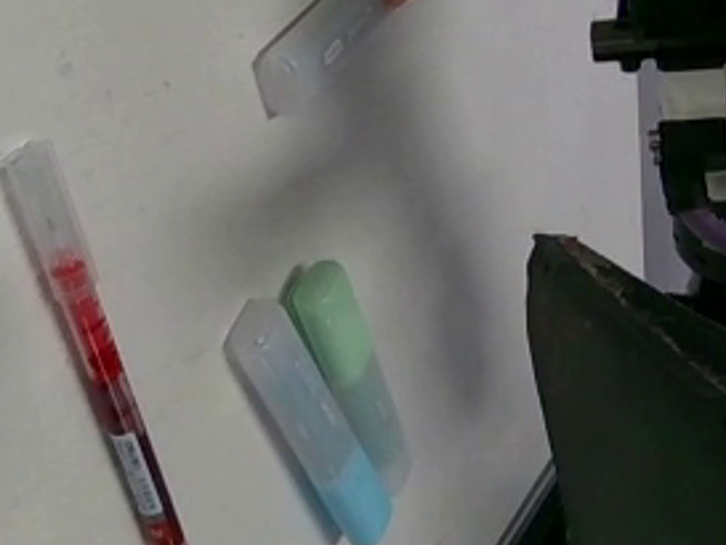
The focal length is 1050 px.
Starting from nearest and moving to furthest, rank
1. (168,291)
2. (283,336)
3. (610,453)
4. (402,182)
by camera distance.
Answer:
(610,453) < (168,291) < (283,336) < (402,182)

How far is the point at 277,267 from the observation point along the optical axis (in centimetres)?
35.5

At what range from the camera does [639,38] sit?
299 mm

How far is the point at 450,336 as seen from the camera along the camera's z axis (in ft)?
1.625

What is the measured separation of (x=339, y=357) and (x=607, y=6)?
41.9cm

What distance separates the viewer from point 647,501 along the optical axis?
0.353 ft

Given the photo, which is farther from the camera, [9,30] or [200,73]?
[200,73]

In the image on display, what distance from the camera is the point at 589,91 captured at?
0.666 meters

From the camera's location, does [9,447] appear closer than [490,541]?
Yes

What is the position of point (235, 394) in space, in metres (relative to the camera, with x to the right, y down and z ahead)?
(-0.041, 0.039, 0.339)

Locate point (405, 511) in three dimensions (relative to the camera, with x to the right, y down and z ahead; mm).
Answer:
(17, 101, 467)

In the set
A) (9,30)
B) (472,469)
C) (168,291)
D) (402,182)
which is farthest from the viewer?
(472,469)

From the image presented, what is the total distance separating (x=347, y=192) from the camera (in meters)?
0.393

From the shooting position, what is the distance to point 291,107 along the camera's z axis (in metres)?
0.346

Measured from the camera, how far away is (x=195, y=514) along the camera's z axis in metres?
0.327

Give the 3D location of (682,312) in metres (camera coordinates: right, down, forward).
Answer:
(0.033, 0.004, 0.113)

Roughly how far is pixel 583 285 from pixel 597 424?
0.052ft

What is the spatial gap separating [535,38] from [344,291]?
0.847 feet

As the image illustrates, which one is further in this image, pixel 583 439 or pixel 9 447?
pixel 9 447

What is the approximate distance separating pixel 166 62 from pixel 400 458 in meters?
0.204

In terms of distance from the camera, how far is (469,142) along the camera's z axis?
497 mm

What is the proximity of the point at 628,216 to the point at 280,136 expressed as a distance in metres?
0.483

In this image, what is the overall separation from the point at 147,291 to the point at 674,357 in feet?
0.703
